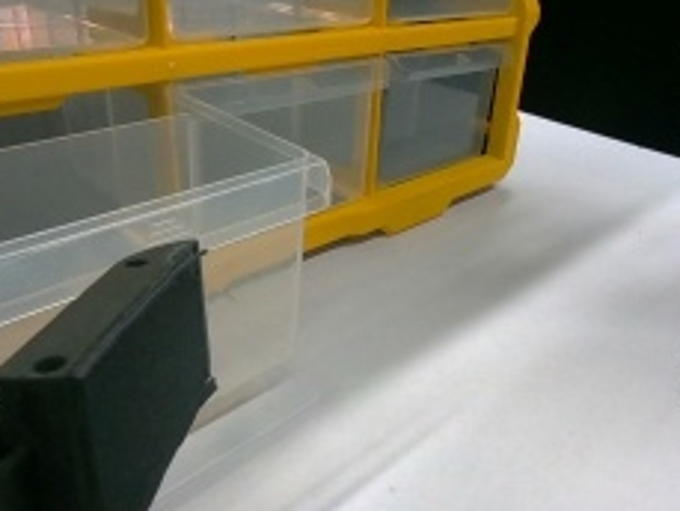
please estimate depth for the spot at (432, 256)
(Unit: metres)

0.369 m

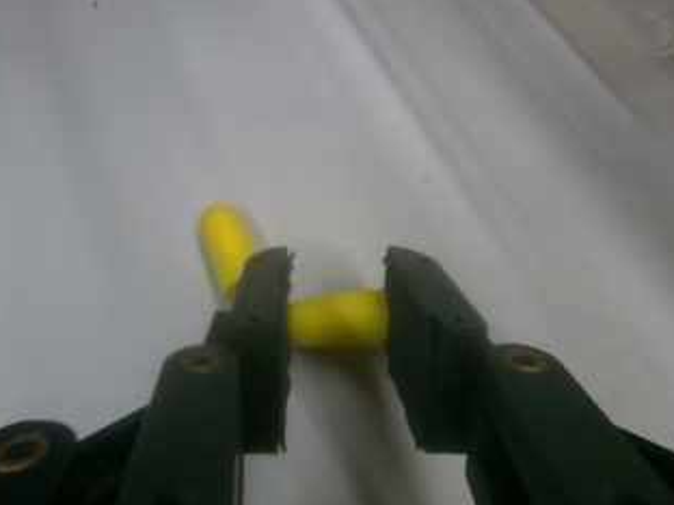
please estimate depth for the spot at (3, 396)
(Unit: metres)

0.105 m

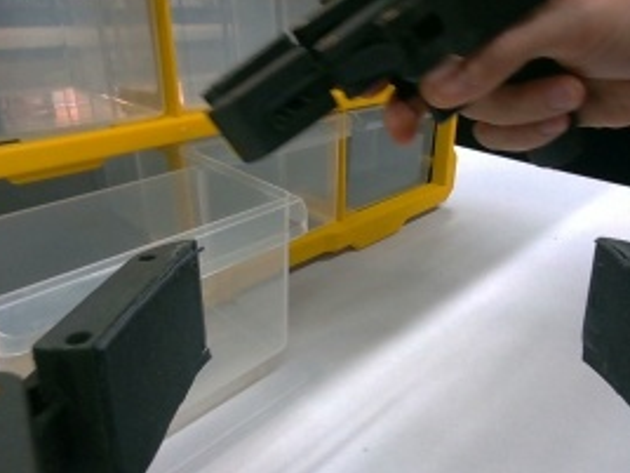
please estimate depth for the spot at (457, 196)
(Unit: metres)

0.502 m

